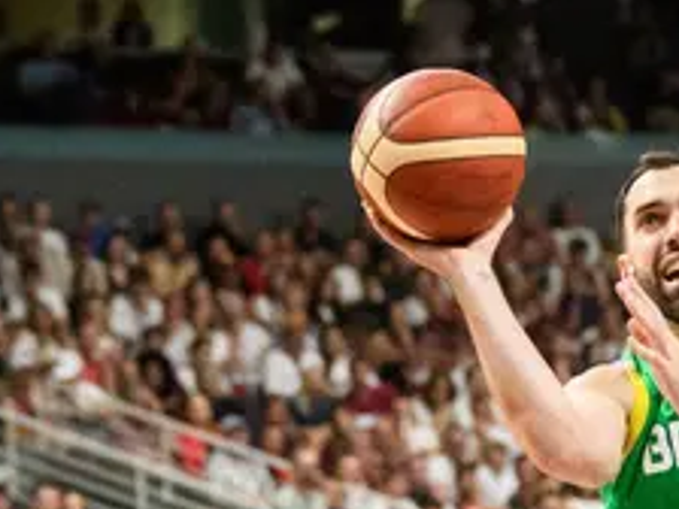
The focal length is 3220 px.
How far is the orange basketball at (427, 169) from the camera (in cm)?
548.8
